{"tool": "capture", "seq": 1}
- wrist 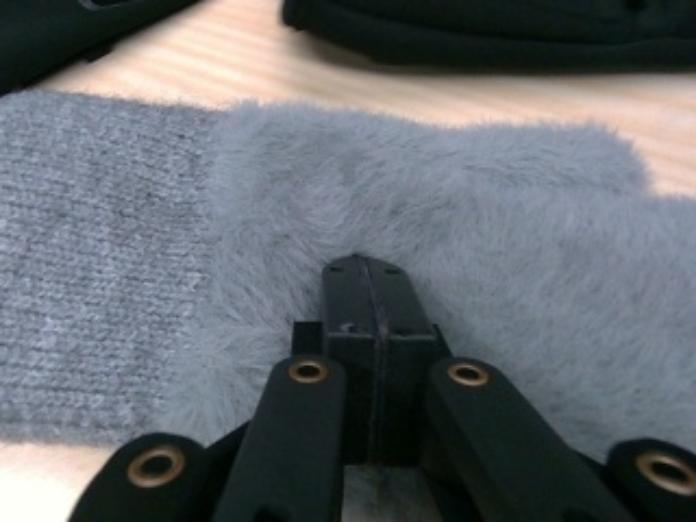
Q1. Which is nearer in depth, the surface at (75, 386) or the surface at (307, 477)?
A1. the surface at (307, 477)

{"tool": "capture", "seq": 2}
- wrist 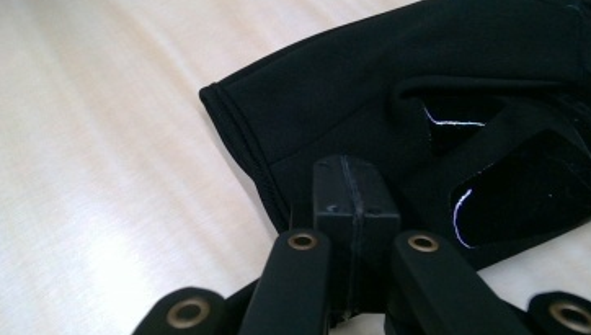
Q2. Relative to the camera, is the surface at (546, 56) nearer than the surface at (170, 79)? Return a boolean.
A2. true

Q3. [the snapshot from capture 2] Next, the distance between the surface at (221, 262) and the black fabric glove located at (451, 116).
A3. ~8.7 cm

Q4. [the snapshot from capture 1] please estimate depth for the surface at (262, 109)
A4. ~12.6 cm

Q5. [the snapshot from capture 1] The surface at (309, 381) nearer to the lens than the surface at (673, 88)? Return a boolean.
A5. true

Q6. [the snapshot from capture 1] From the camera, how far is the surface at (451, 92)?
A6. ~15.8 cm

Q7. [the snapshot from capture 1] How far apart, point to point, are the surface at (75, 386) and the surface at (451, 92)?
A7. ~13.7 cm

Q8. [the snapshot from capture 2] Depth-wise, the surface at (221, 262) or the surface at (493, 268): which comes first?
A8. the surface at (493, 268)

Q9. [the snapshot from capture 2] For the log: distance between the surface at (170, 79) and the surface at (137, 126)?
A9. ~2.4 cm

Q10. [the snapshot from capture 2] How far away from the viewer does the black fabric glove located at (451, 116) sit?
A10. ~11.2 cm

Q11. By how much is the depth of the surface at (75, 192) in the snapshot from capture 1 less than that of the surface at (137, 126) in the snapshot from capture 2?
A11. 3.8 cm

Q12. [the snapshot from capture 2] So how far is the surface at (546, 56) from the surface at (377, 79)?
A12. ~6.0 cm

